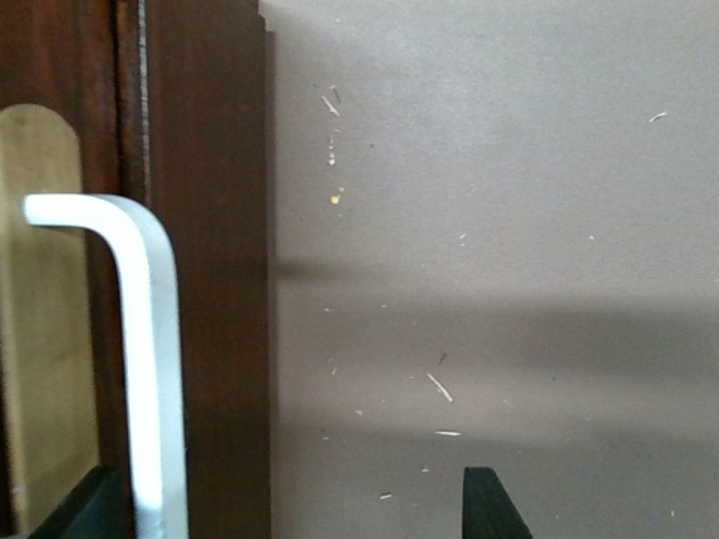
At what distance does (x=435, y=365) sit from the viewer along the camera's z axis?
0.28 meters

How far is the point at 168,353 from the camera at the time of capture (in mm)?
134

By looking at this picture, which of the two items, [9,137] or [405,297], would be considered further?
[405,297]

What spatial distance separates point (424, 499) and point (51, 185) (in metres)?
0.23

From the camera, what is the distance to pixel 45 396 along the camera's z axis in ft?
0.44

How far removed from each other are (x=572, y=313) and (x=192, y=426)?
0.549 ft

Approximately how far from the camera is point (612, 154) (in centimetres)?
24.7

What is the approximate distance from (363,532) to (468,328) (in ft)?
0.39

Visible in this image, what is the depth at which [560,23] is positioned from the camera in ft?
0.80

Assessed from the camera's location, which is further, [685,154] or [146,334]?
[685,154]

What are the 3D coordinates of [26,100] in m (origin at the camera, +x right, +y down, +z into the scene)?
(-0.077, -0.039, 0.129)

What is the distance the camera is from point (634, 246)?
0.821 feet

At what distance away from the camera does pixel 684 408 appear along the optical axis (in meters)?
0.26

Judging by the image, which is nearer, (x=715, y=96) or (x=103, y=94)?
(x=103, y=94)

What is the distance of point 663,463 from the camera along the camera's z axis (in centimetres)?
26.0

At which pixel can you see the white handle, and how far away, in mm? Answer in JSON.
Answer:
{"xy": [154, 395], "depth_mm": 130}

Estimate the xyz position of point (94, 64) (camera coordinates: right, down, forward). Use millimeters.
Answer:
(-72, -55, 151)

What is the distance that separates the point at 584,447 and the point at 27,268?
23.9 cm
